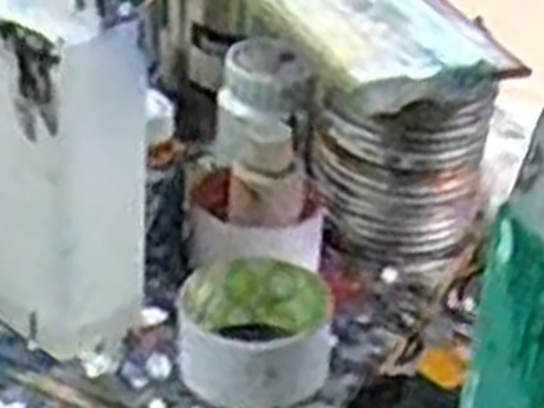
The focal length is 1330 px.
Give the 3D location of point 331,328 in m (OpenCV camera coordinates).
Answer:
(0.035, 0.072, 0.772)

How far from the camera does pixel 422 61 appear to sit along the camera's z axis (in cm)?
73.1

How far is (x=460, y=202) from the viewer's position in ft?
2.738

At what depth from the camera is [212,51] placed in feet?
3.007

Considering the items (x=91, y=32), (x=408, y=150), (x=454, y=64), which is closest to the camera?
(x=91, y=32)

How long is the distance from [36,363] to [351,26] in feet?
0.845

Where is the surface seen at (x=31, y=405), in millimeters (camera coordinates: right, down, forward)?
(-128, 108, 730)

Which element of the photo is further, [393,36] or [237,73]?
[237,73]

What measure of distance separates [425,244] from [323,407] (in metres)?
0.155

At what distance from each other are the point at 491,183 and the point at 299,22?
23.1cm

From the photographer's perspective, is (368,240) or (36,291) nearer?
(36,291)

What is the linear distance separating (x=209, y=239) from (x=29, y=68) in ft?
0.588

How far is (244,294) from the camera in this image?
773 mm

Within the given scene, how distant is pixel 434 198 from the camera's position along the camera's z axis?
0.820 meters

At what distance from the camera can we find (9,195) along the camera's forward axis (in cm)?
72.2

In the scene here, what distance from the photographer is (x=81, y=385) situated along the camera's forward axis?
28.84 inches

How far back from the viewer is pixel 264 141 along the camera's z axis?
789 millimetres

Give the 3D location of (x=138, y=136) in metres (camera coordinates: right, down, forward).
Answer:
(-0.071, -0.036, 0.721)

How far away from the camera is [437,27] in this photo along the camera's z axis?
77.5 cm

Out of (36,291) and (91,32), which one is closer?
(91,32)

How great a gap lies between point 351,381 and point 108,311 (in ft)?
0.458

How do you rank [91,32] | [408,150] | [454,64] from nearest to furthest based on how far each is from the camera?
[91,32] < [454,64] < [408,150]
